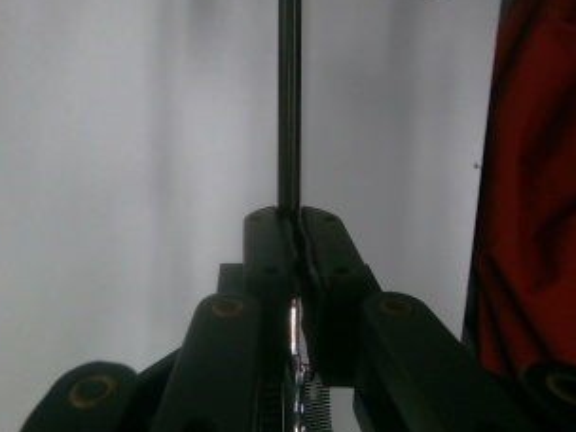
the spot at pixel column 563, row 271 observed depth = 0.22 m
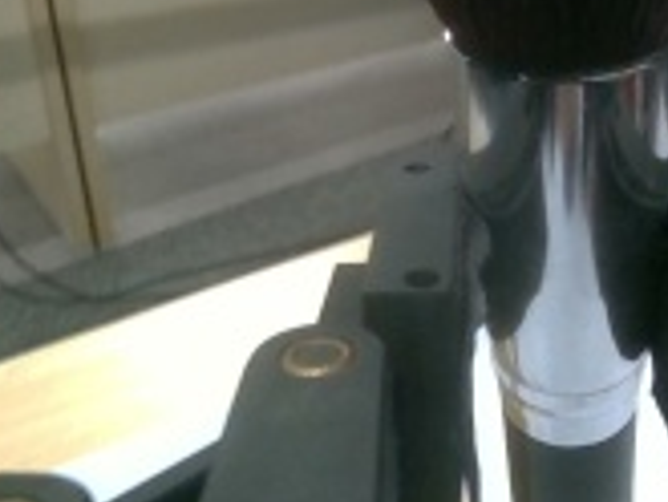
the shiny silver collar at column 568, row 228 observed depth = 0.08 m
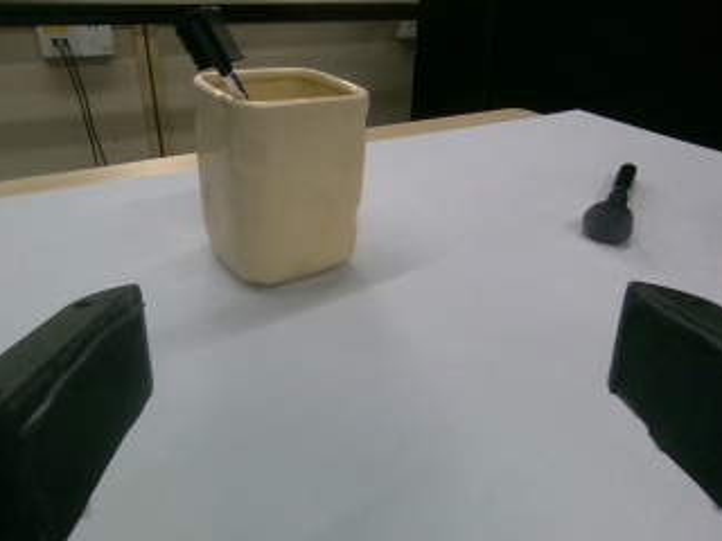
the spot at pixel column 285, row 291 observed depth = 0.29 m
